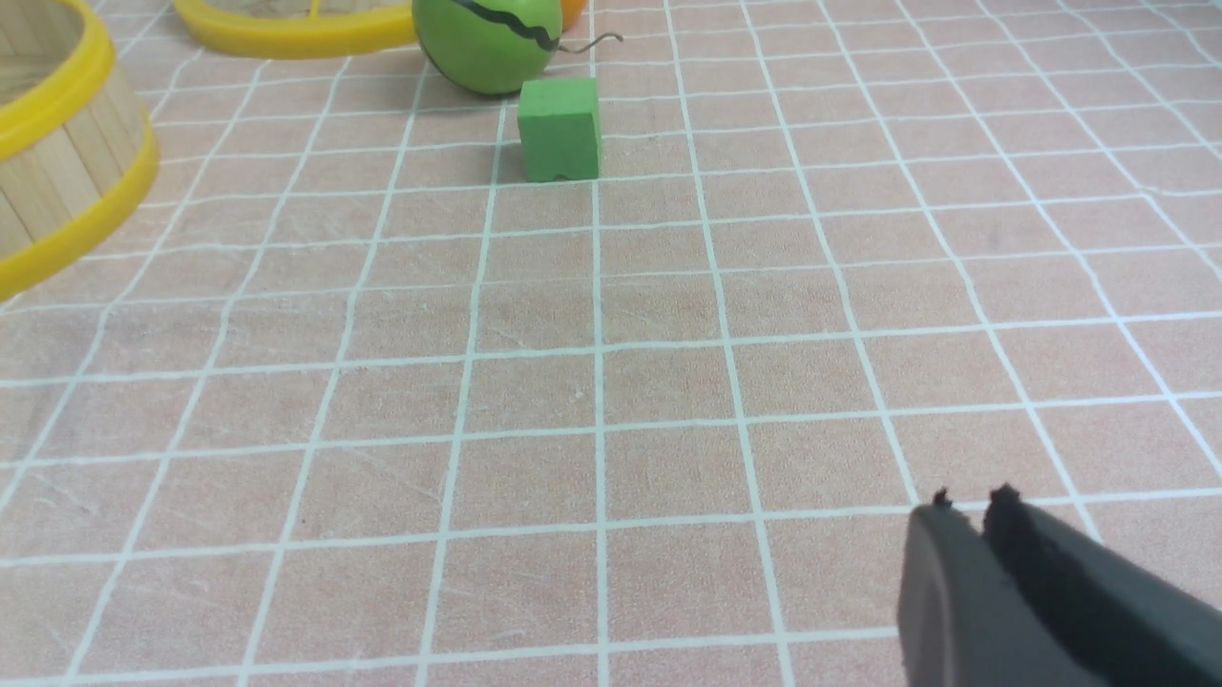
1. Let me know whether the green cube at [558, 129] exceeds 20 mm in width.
Yes
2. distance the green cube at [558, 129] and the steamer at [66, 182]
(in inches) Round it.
Close to 8 in.
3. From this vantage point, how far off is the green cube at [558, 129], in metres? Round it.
0.39 m from the camera.
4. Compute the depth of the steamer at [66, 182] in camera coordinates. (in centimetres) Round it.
Around 37 cm.
